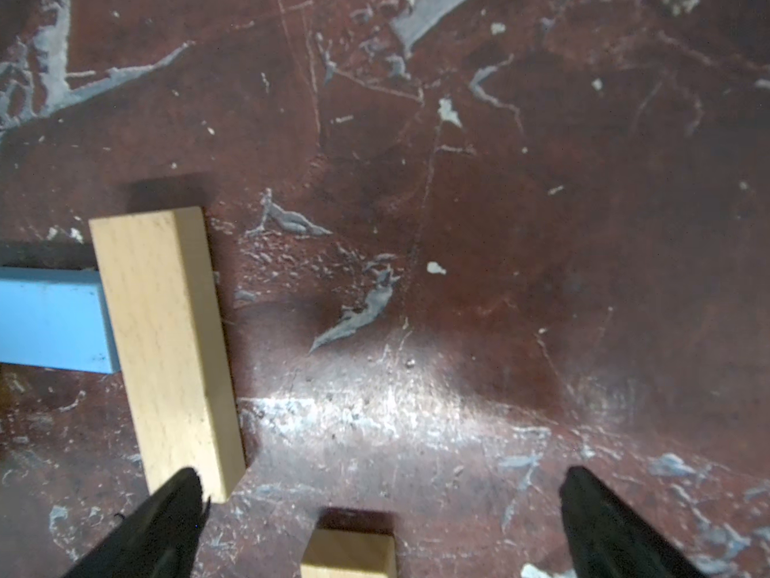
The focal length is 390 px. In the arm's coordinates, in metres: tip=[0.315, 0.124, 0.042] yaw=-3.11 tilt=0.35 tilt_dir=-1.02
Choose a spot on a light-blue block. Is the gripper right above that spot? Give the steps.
Light-blue block: pixel (29, 315)
Where the gripper would land: (399, 416)
Error right in the picture ≈ -0.120 m
Error up in the picture ≈ 0.029 m
Picture right, in the arm's axes = (cos(yaw), sin(yaw)) = (cos(-3.11), sin(-3.11)) = (-1.000, -0.032)
Picture up, in the arm's axes = (-sin(yaw), cos(yaw)) = (0.032, -1.000)
Move = error right × picture right + error up × picture up = -0.120 × (-1.000, -0.032) + 0.029 × (0.032, -1.000) = (0.121, -0.025) m
Target = tip + move = (0.315, 0.124) + (0.121, -0.025) = (0.436, 0.099) m
Length of the move = √(0.121² + (-0.025)²) = 0.124 m
Lined up (within 0.02 m)? 0.124 ≥ 0.02, so no
